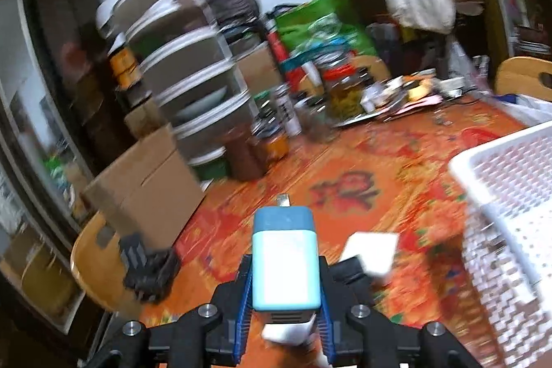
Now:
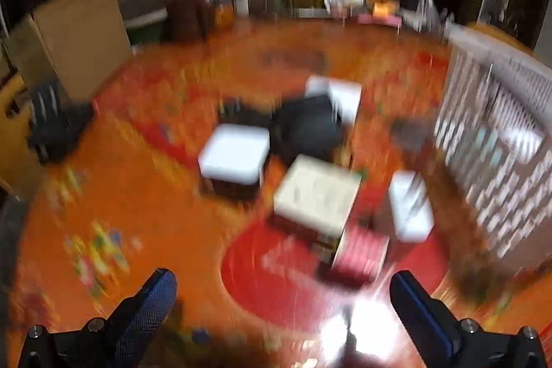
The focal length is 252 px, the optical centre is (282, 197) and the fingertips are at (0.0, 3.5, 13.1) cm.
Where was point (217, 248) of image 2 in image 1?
out of view
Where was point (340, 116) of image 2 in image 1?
[371, 278]
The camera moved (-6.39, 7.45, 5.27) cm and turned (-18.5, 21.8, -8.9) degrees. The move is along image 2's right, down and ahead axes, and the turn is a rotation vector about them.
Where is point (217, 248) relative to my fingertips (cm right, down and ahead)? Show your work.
In image 1: out of view, so can't triangulate
Depth by eye ≈ 19.3 cm
Right of the camera ≈ -5.1 cm
Down from the camera ≈ 4.0 cm
Offset = (right, down, depth) − fingertips = (-5.1, 4.0, 19.3) − (0.0, 3.5, 13.1) = (-5.1, 0.5, 6.2) cm
Between the fingers? no
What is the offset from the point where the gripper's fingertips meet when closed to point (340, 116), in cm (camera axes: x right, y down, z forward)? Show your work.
In image 1: (371, 278)
Lens distortion: too large to triangulate
Depth by eye ≈ 21.2 cm
Right of the camera ≈ 5.1 cm
Down from the camera ≈ -7.2 cm
Offset = (right, down, depth) − fingertips = (5.1, -7.2, 21.2) − (0.0, 3.5, 13.1) = (5.1, -10.7, 8.1) cm
Between the fingers? no
